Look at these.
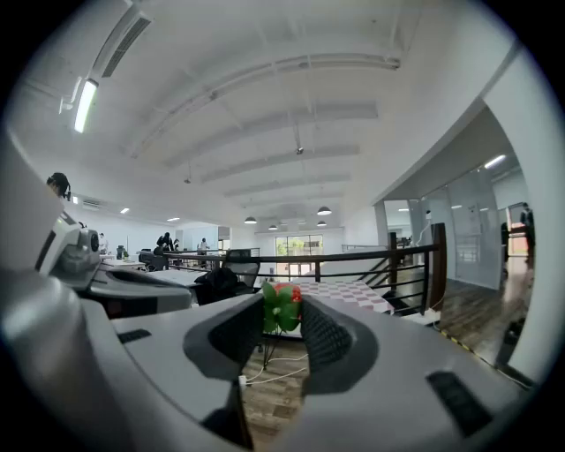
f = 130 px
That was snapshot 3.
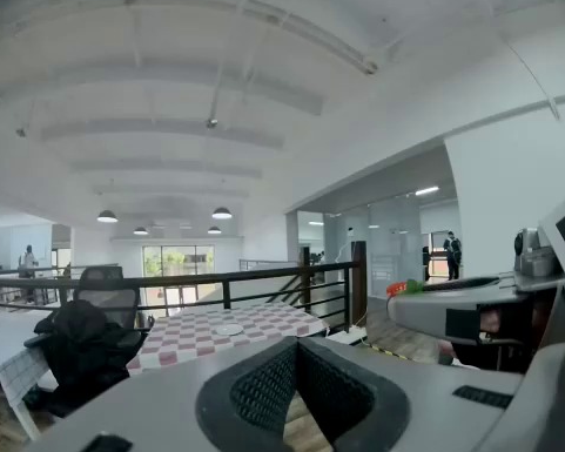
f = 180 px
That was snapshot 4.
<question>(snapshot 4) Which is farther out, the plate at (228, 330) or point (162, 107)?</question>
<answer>point (162, 107)</answer>
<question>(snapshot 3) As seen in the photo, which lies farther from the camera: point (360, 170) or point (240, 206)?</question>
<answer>point (240, 206)</answer>
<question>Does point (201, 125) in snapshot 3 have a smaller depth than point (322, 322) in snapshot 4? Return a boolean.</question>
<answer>false</answer>
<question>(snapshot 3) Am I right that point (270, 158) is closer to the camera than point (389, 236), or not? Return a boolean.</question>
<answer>false</answer>
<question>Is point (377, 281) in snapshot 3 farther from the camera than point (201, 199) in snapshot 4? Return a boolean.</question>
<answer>false</answer>
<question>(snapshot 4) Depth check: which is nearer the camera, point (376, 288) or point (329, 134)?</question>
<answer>point (329, 134)</answer>
